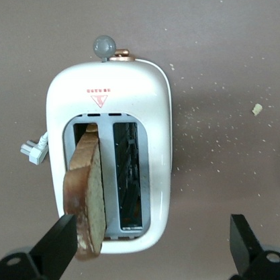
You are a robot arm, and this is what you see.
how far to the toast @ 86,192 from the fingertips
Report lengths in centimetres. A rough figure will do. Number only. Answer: 8
